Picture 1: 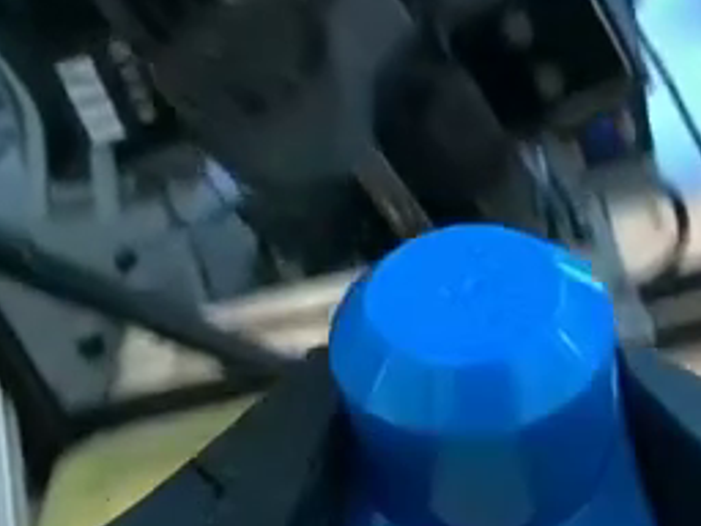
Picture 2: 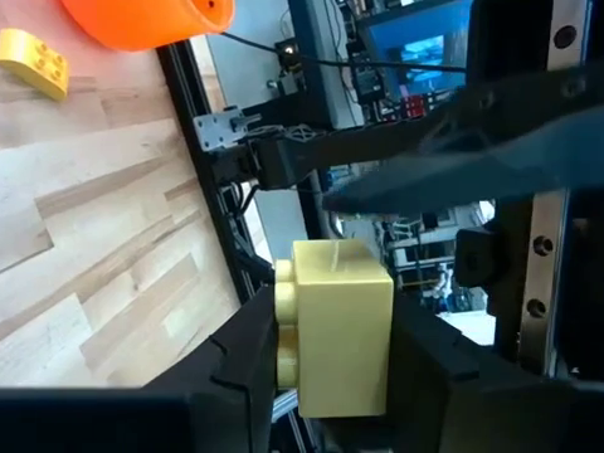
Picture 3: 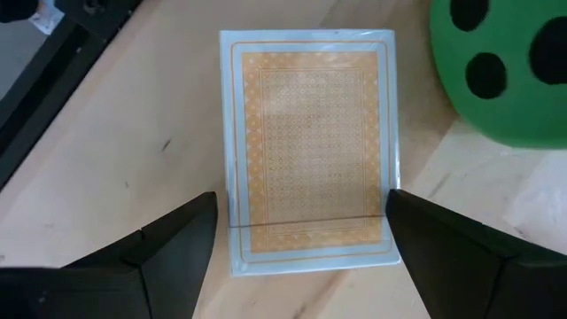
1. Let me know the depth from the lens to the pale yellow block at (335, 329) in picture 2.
8.7cm
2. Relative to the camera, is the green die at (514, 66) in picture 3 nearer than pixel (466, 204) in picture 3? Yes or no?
yes
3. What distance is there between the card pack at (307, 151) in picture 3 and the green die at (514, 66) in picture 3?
7.1cm
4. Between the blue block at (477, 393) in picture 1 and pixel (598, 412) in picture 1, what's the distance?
1.3cm
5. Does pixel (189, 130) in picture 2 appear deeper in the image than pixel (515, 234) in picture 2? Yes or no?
yes
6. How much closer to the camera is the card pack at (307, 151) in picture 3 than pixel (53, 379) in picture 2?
21.0cm
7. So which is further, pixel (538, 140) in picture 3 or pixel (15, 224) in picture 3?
pixel (15, 224) in picture 3
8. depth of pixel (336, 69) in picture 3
10.5cm
